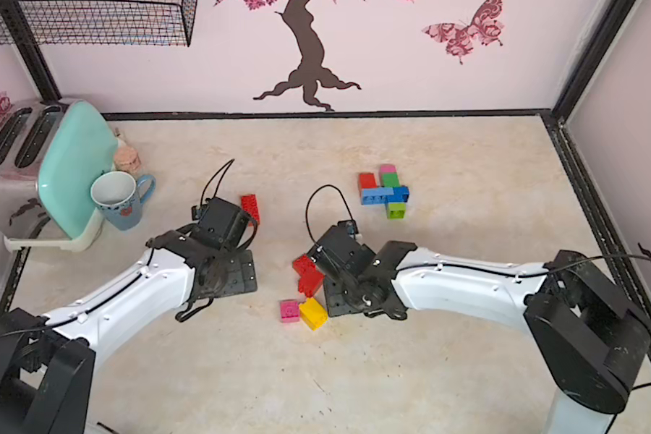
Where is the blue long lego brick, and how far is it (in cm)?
(385, 194), 105.8 cm
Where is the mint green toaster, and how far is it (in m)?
(32, 171), 0.913 m
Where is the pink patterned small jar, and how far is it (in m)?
(126, 159), 1.010 m
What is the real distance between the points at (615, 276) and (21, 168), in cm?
110.1
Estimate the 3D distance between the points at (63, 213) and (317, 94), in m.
0.616
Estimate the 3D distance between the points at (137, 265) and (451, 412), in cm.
56.1
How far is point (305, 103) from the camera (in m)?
1.253
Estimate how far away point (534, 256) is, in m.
0.996
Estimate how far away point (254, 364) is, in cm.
87.1
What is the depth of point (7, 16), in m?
1.001
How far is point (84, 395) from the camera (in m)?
0.458
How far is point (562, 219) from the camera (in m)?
1.058
